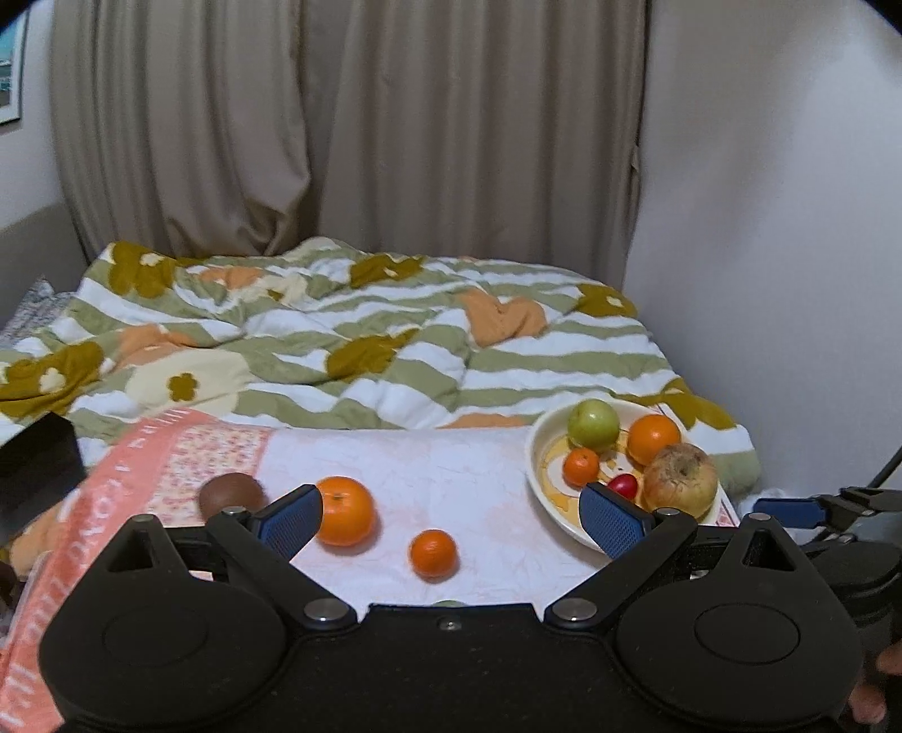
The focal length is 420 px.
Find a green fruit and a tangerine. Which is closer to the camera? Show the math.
Green fruit: at (593, 426), depth ≈ 39.2 cm
Tangerine: at (349, 507), depth ≈ 30.8 cm
Comparison: 30.8 < 39.2
Closer: tangerine
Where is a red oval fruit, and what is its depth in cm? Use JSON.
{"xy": [627, 482], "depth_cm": 35.2}
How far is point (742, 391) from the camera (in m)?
0.823
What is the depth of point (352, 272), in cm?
115.7
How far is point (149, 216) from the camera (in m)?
1.135
